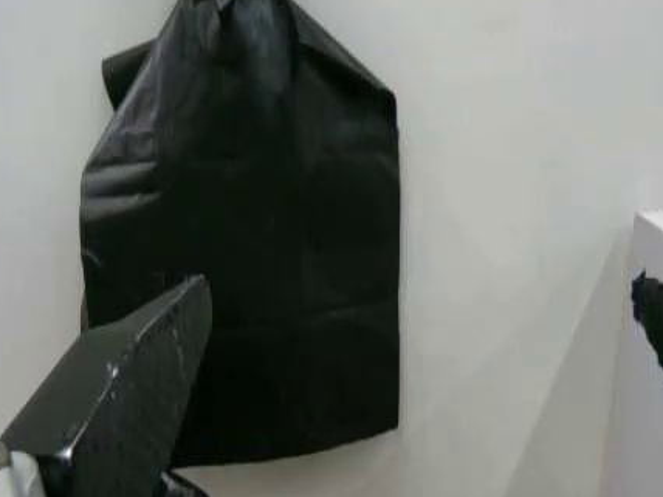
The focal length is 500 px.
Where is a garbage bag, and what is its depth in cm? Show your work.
Location: (216, 132)
Edge pixels: (82, 187), (398, 187)
Apparent size = 398 − 82 = 316 px
Actual size ≈ 30.8 cm
Distance = focal length × actual size ÷ apparent size = 500 × 30.8 ÷ 316 = 48.7 cm
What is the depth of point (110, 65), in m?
0.50
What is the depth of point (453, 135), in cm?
53.8
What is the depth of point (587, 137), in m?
0.54
